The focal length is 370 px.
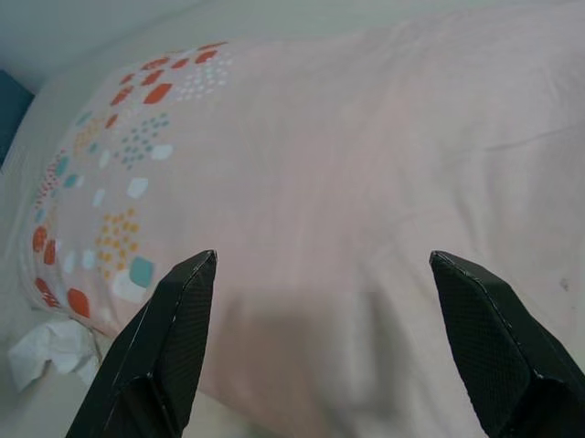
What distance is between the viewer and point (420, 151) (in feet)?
0.731

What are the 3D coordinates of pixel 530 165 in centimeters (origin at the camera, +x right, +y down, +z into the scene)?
(13.8, -2.8, 20.8)

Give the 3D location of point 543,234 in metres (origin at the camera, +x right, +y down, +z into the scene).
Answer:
(0.140, 0.010, 0.200)

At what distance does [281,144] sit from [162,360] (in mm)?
213

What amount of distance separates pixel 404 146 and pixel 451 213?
0.170 feet

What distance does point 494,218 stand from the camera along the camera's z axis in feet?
0.650

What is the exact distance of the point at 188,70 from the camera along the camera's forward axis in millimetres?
379

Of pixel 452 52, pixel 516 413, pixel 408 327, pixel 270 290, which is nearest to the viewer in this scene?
pixel 516 413

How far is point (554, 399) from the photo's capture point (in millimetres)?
65

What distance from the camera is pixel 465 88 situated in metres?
0.236

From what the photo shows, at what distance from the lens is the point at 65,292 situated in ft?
1.122

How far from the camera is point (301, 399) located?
202 millimetres

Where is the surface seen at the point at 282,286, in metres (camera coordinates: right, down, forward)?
(-0.003, 0.042, 0.218)

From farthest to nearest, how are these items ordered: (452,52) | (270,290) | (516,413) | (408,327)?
(452,52) → (270,290) → (408,327) → (516,413)

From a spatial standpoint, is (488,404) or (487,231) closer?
(488,404)

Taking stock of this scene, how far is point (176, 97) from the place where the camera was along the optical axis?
1.176 feet

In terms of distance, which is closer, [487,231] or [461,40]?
[487,231]

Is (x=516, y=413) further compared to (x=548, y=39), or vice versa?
(x=548, y=39)

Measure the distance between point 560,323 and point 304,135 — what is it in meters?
0.188

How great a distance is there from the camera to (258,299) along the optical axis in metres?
0.222

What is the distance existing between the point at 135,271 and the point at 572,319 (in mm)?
283

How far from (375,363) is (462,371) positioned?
0.100m

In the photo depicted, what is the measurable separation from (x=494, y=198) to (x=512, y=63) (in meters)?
0.101
